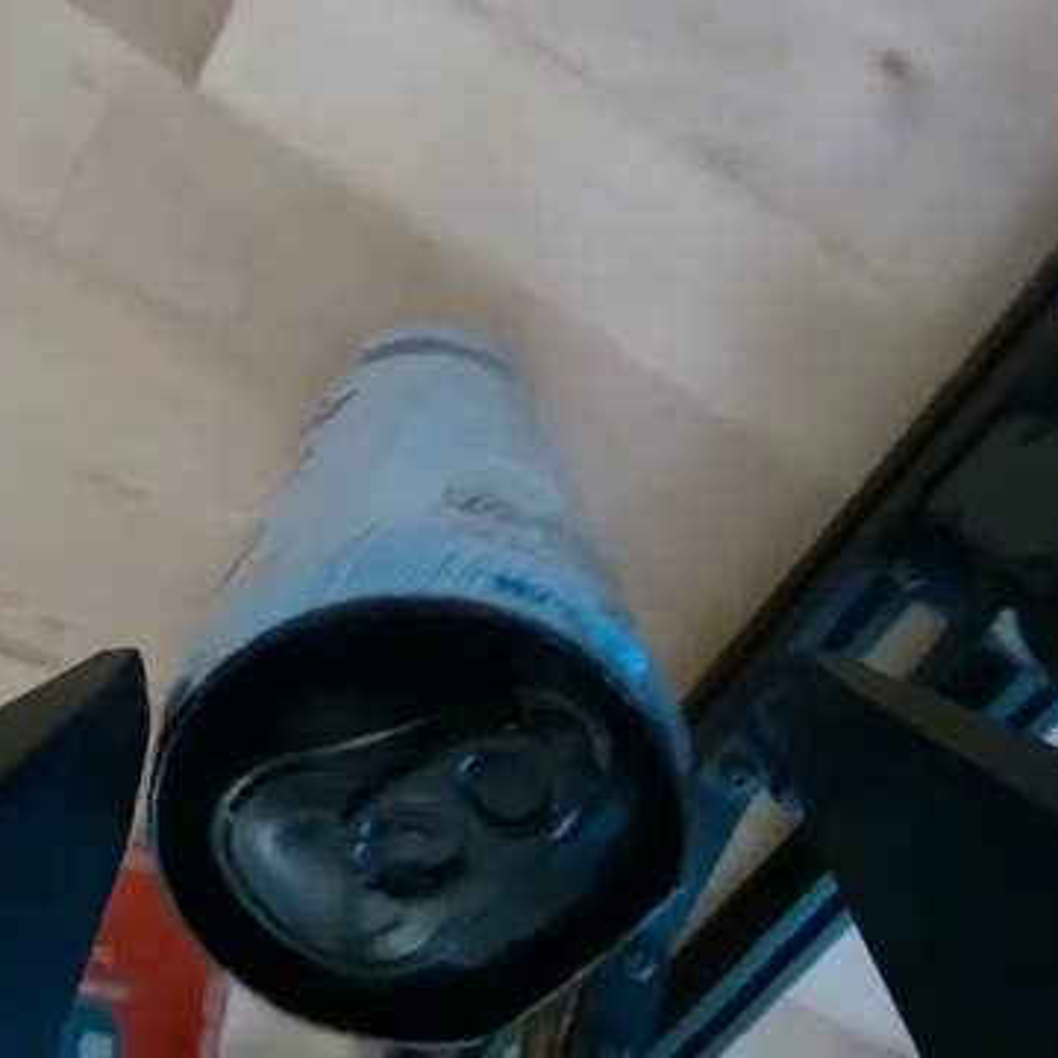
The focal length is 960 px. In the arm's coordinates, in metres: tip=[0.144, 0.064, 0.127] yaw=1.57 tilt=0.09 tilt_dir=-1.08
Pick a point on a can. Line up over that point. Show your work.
Can: pixel (424, 803)
Where the gripper would land: (486, 692)
Gap right in the image ~ -0.006 m
Gap up in the image ~ -0.005 m
Image right, in the arm's axes = (cos(yaw), sin(yaw)) = (cos(1.57), sin(1.57)) = (0.001, 1.000)
Image up, in the arm's axes = (-sin(yaw), cos(yaw)) = (-1.000, 0.001)
Move = gap right * image right + gap up * image up = -0.006 * (0.001, 1.000) + (-0.005) * (-1.000, 0.001) = (0.005, -0.006) m
Goal = tip + move = (0.144, 0.064) + (0.005, -0.006) = (0.149, 0.058) m
Distance to move = sqrt(0.005**2 + (-0.006)**2) = 0.008 m
Lined up before moving (within 0.02 m)? 0.008 < 0.02, so yes
